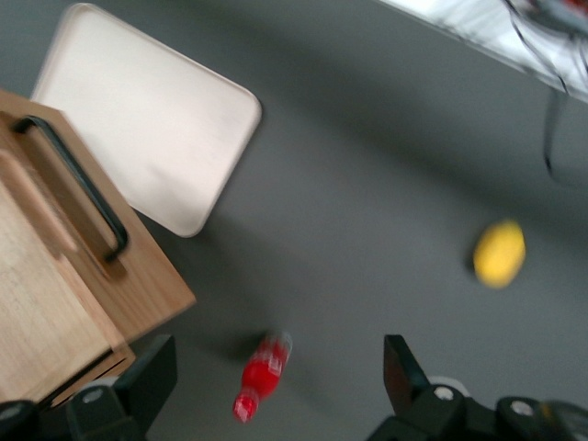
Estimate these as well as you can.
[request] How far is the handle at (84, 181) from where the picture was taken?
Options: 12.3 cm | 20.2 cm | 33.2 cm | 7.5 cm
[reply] 33.2 cm
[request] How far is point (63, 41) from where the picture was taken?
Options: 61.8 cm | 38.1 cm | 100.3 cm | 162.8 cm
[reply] 61.8 cm
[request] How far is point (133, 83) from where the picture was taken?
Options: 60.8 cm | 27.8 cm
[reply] 60.8 cm
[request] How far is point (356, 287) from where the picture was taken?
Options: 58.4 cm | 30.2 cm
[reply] 58.4 cm
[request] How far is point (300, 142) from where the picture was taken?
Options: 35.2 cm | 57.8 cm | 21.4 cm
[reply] 57.8 cm
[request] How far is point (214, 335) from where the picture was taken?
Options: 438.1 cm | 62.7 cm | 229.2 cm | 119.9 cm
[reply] 62.7 cm
